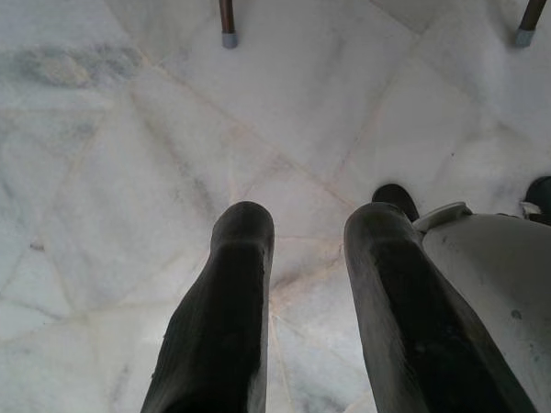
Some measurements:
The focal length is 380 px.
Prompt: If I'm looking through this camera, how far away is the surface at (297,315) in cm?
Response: 64.0 cm.

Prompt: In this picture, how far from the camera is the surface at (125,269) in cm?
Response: 68.3 cm.

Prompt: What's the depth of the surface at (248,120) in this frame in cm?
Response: 62.1 cm.

